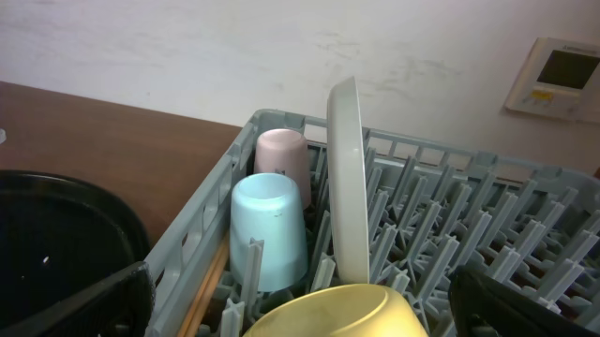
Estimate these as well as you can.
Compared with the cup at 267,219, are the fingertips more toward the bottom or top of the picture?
Bottom.

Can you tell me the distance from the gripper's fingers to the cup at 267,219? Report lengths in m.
About 0.146 metres.

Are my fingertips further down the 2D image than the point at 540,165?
Yes.

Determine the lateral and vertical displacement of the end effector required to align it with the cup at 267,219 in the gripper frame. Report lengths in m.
Left by 0.024 metres / down by 0.065 metres.

